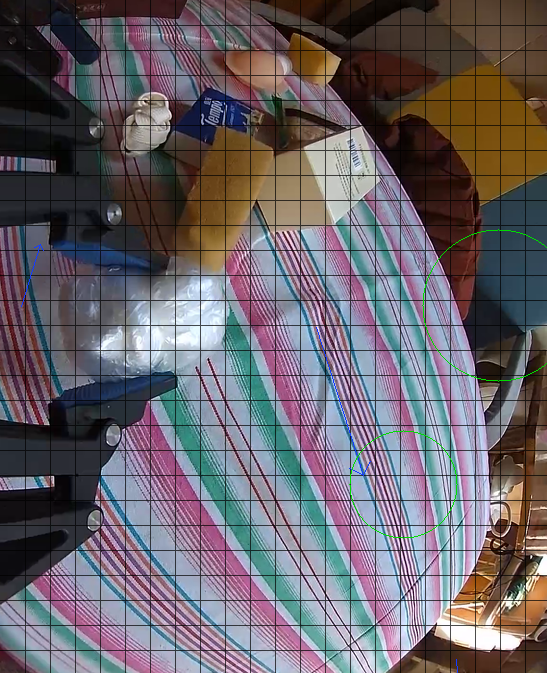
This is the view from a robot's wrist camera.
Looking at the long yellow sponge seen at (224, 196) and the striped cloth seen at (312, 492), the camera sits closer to the long yellow sponge.
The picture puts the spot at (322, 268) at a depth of 21.3 centimeters.
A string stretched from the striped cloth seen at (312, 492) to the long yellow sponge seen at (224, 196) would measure 17.8 centimeters.
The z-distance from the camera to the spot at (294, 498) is 16.4 centimeters.
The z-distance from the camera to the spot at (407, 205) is 31.7 centimeters.
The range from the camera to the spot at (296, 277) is 19.8 centimeters.
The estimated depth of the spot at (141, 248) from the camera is 8.7 centimeters.
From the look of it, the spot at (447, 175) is 38.7 centimeters from the camera.
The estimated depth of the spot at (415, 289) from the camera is 27.6 centimeters.
